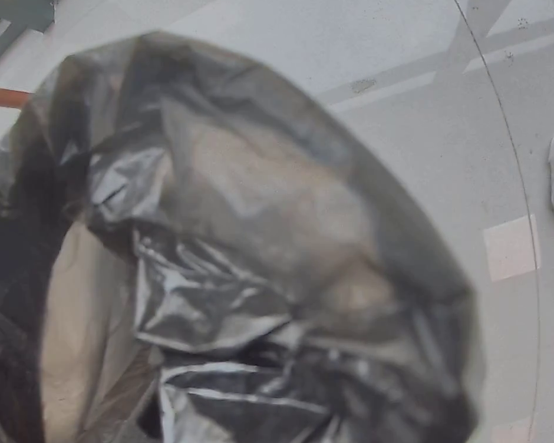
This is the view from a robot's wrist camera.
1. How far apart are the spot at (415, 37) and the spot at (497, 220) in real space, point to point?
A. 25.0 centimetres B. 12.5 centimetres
A.
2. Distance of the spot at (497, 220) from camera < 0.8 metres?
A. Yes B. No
A.
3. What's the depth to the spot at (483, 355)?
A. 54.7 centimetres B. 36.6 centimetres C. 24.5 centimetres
B.
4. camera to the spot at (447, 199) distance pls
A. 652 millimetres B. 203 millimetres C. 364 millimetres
C.
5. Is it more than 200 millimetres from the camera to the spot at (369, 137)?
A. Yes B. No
A.
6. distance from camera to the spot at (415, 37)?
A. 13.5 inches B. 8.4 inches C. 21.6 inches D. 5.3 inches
A.
